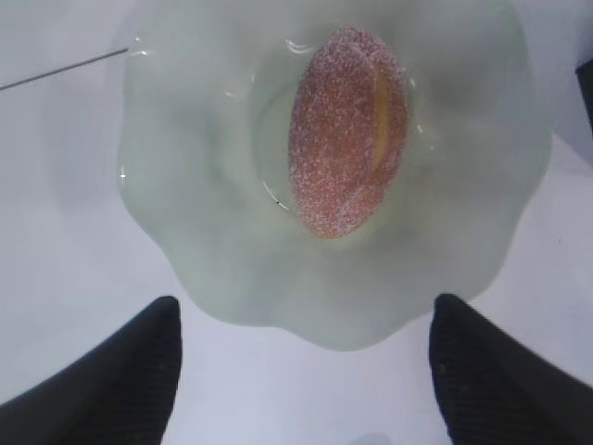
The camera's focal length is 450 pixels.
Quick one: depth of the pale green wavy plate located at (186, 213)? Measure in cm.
24.8 cm
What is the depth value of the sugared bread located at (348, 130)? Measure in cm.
22.0 cm
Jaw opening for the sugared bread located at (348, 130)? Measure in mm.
59 mm
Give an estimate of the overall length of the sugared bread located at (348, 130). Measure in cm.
11.3 cm
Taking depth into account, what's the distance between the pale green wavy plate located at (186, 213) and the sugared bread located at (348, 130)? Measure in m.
0.098 m
